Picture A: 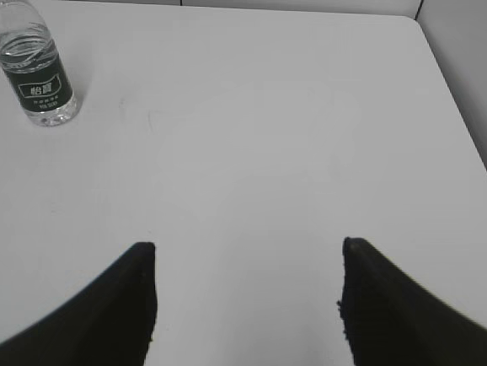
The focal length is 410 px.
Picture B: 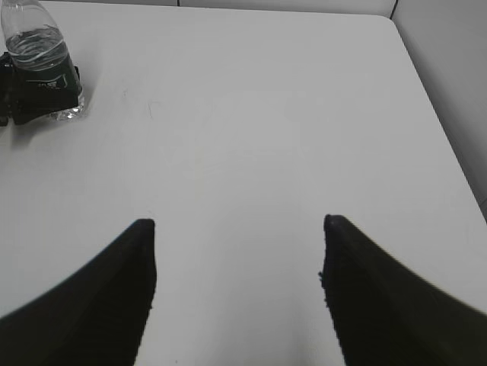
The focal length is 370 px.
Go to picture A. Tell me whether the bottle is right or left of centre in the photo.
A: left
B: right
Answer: A
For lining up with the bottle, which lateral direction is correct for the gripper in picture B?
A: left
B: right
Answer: A
